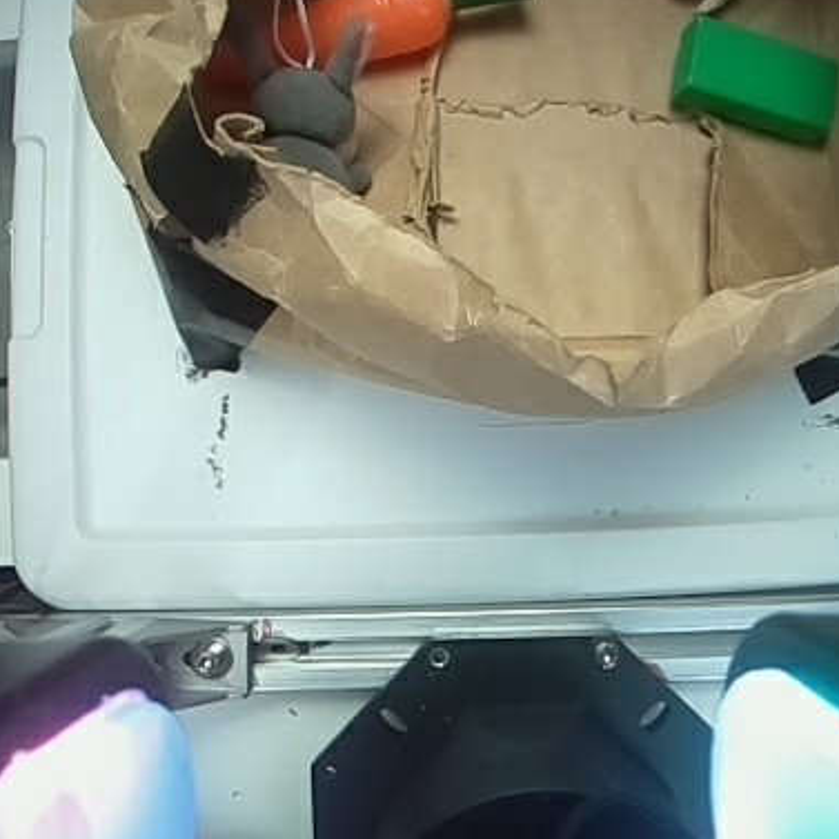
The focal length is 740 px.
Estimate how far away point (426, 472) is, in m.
0.293
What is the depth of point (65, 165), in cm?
31.0
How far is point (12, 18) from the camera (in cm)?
33.5
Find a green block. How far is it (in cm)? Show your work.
Location: (735, 74)
Opposite edges: (678, 57), (836, 103)
Apparent span = √((836 - 678)² + (103 - 57)²) = 165 px
True span ≈ 6.4 cm
Distance = focal length × true span / apparent span = 740 × 6.4 / 165 = 28.7 cm
